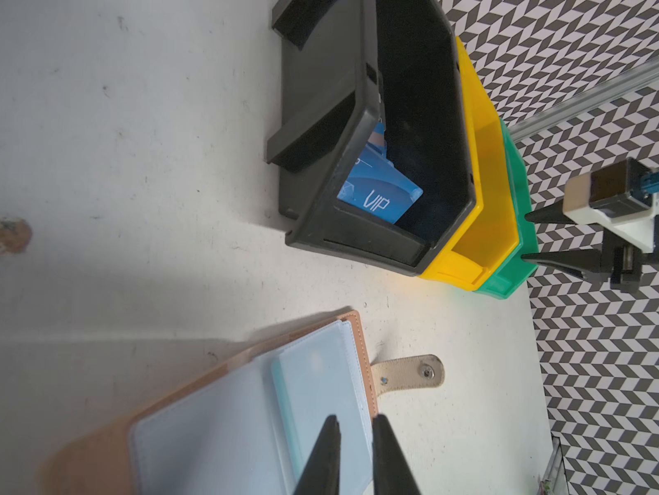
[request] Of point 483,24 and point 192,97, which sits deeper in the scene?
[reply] When point 483,24 and point 192,97 are compared by camera distance, the farther is point 483,24.
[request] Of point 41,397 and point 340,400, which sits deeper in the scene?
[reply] When point 41,397 and point 340,400 are compared by camera distance, the farther is point 340,400.
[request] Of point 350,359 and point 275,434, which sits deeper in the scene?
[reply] When point 350,359 and point 275,434 are compared by camera distance, the farther is point 350,359.
